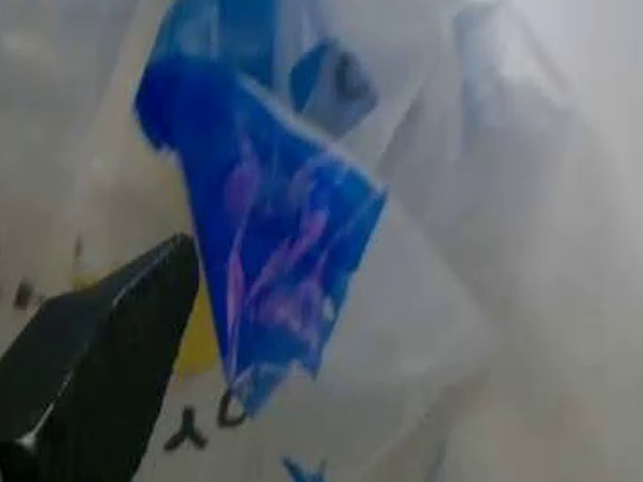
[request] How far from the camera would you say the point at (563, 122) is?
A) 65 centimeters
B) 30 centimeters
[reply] B) 30 centimeters
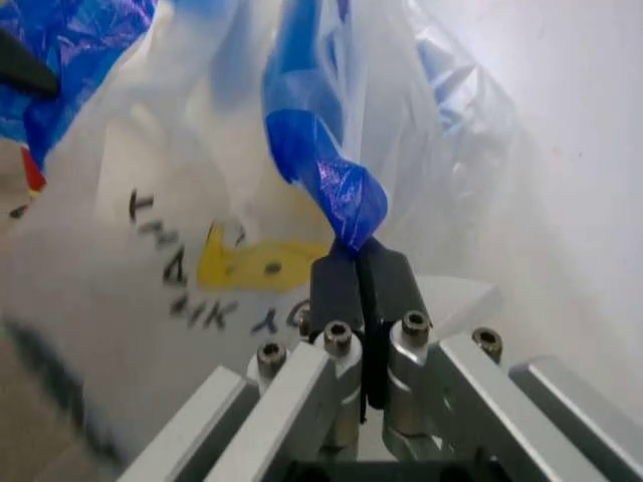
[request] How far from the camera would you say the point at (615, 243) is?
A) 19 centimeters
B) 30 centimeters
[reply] B) 30 centimeters
